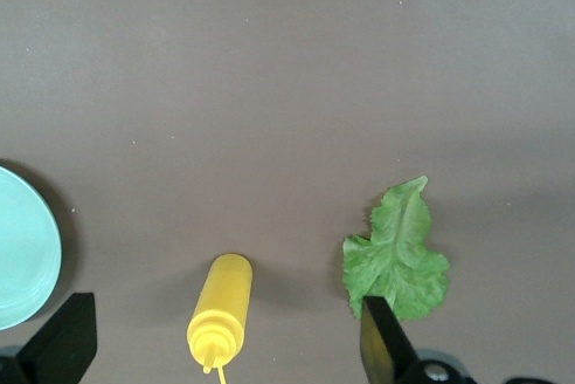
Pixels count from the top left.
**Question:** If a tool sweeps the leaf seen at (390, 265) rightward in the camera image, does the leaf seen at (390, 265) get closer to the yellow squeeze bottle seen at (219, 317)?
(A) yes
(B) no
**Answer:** B

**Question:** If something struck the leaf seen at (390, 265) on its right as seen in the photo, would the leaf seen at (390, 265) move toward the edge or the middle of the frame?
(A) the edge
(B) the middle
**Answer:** B

